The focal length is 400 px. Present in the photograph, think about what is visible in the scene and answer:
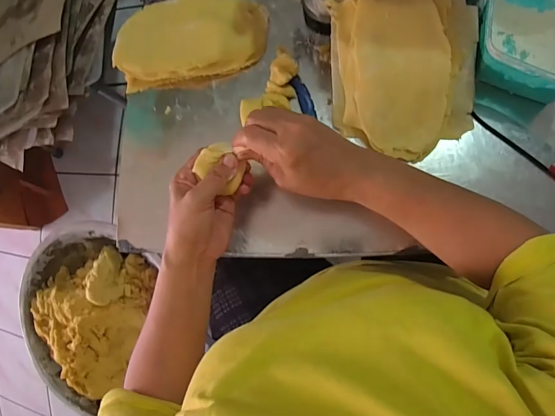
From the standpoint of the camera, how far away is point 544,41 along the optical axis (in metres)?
0.41

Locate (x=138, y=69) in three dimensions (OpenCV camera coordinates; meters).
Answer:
(-0.179, -0.170, 0.457)

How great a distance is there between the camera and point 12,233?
1.27 metres

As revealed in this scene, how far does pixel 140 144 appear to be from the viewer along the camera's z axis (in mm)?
480

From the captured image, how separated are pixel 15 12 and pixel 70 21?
15.7 centimetres

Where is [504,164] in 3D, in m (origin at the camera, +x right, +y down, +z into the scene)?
(0.276, -0.046, 0.421)

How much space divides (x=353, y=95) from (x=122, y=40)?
302 millimetres

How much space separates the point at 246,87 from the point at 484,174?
0.31 m

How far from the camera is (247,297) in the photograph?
0.53 m

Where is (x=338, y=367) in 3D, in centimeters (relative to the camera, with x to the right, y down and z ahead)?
(3.7, 10.4, 23.8)

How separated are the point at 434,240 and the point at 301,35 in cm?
30.4

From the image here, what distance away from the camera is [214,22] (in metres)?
0.43

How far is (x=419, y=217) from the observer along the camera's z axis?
0.34 metres

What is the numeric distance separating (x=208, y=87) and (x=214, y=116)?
0.04 meters

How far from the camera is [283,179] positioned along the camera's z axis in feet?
1.16

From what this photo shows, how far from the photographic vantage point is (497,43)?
431mm

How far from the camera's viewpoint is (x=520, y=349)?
0.22 metres
